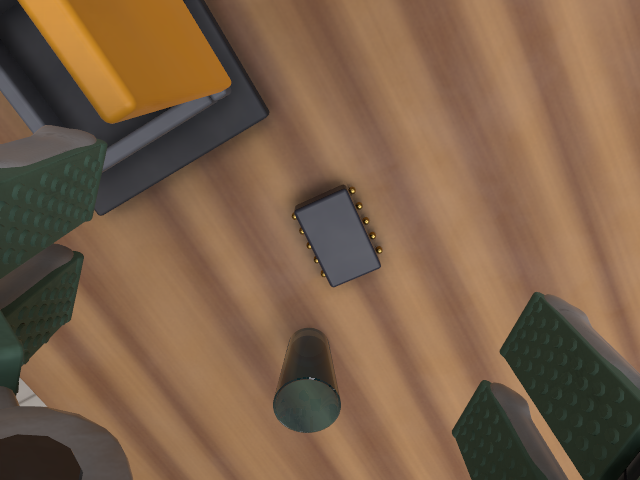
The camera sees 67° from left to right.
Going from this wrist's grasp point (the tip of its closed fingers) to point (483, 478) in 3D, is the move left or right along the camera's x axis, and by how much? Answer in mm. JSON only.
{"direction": "right", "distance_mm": 46}

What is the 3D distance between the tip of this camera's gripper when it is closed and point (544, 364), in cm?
6.1

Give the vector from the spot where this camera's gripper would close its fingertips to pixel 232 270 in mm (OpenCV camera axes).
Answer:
(-48, 1, 164)

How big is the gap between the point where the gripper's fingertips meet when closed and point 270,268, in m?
0.166

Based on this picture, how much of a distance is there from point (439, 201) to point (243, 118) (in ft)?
0.393

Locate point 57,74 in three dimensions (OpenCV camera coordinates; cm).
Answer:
(-13.0, -8.2, 23.9)

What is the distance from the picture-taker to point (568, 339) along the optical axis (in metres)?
0.109

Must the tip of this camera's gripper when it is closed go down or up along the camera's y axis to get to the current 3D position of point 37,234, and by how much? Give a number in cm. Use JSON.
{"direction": "up", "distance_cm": 1.8}

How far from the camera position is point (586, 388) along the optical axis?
10.0 cm

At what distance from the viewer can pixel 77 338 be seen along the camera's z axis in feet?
1.010

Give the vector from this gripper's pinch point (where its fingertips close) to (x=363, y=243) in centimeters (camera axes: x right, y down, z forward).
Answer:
(2.9, -1.5, 14.2)

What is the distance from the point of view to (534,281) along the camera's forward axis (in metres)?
0.296

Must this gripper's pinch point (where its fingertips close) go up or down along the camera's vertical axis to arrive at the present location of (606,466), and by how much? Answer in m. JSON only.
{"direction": "down", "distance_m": 0.025}

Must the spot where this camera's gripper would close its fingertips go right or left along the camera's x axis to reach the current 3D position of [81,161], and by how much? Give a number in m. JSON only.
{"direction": "left", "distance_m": 0.045}

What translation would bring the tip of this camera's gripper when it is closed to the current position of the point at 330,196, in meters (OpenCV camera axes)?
(0.011, -0.041, 0.133)

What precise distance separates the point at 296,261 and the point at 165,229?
7.9cm

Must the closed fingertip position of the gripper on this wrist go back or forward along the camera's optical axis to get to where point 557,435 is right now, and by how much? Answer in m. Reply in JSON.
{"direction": "back", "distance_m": 0.024}

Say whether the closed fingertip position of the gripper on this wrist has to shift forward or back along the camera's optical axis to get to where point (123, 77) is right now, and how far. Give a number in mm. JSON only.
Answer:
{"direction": "back", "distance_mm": 34}

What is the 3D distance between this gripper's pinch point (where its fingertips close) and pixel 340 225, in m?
0.141

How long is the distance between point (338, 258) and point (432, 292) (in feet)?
0.224
